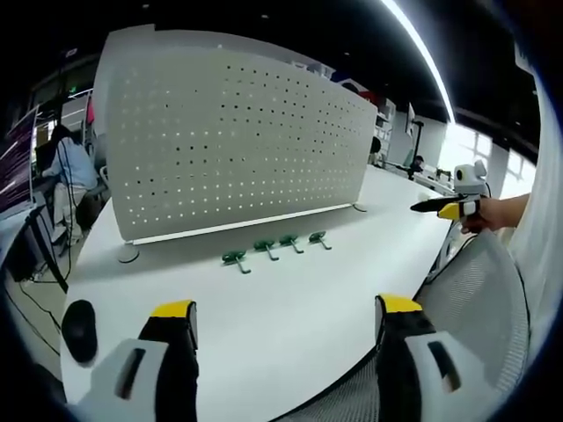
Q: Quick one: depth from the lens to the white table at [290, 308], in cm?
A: The camera is 24.1 cm from the white table at [290, 308].
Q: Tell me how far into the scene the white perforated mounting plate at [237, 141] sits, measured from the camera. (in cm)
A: About 32.7 cm from the camera.
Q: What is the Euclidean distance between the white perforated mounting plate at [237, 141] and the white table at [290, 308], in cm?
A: Best guess: 30.2 cm.
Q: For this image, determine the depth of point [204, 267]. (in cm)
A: Roughly 28.6 cm from the viewpoint.
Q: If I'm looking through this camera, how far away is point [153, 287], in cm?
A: Looks like 22.0 cm.
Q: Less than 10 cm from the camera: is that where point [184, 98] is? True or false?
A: false
